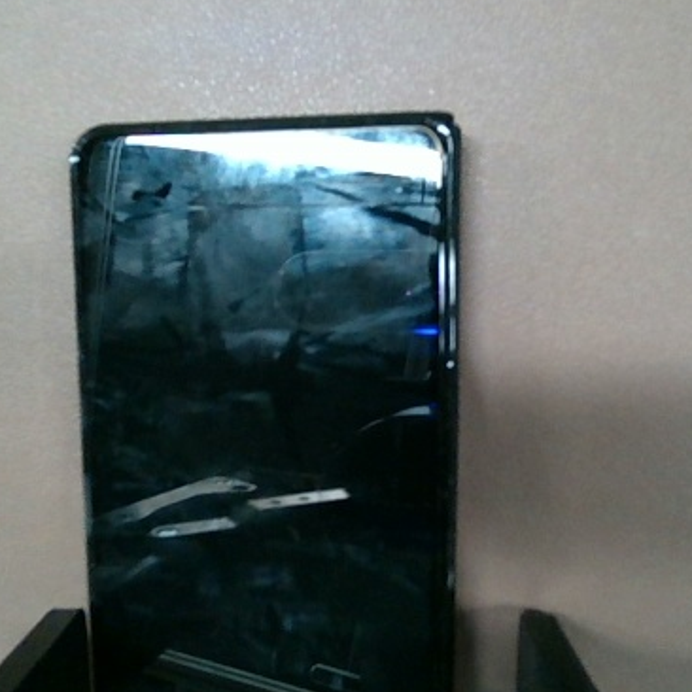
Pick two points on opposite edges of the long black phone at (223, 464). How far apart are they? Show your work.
Real size ≈ 7.1 cm
Edges: (84, 464), (456, 464)
Apparent size = 456 − 84 = 372 px
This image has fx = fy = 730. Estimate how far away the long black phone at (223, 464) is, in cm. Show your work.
Depth = focal length × real size ÷ apparent size = 730 × 7.1 ÷ 372 = 13.9 cm
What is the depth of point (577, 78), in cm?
13.0
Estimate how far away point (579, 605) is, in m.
0.14
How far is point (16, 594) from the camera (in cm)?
15.8
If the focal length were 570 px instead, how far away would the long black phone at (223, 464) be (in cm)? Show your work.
Depth = focal length × real size ÷ apparent size = 570 × 7.1 ÷ 372 = 10.9 cm
